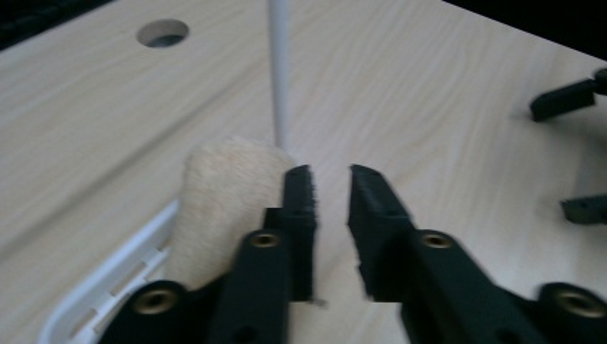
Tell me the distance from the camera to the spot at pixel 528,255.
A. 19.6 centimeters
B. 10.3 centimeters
A
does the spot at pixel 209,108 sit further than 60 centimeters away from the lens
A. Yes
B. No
B
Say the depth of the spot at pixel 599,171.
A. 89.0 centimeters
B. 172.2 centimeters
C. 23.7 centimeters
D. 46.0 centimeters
C
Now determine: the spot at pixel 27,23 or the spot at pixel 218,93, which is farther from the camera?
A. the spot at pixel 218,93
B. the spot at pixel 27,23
B
